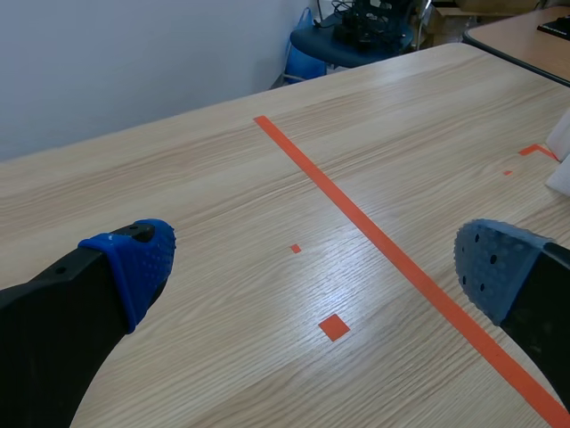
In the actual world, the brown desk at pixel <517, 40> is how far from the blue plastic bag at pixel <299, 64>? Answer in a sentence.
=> The estimated distance from the blue plastic bag at pixel <299, 64> to the brown desk at pixel <517, 40> is 1.126 m.
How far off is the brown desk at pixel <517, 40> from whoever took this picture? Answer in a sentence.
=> Relative to the camera, the brown desk at pixel <517, 40> sits at a depth of 0.744 m.
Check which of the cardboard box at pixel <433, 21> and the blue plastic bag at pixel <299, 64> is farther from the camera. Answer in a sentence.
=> Depth comparison of the cardboard box at pixel <433, 21> and the blue plastic bag at pixel <299, 64>: the farther is the cardboard box.
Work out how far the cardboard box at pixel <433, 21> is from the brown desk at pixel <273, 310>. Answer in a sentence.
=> As the crow flies, the cardboard box at pixel <433, 21> to the brown desk at pixel <273, 310> is 2.274 m.
